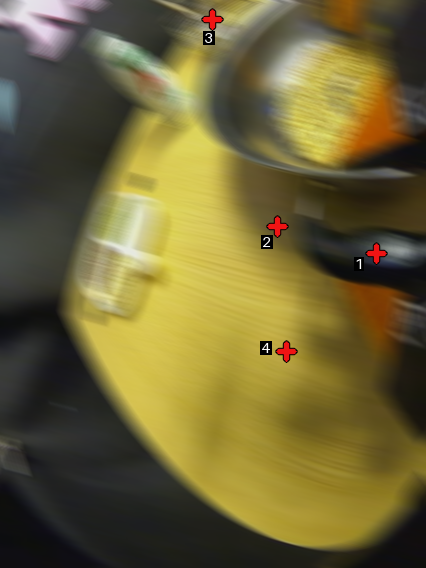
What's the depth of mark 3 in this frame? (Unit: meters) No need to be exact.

0.27

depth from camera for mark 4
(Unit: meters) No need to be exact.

0.15

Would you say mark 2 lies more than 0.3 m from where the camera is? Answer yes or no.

no

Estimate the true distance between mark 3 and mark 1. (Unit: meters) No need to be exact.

0.51

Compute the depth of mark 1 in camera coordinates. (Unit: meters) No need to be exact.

0.08

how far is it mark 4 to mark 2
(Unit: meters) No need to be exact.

0.09

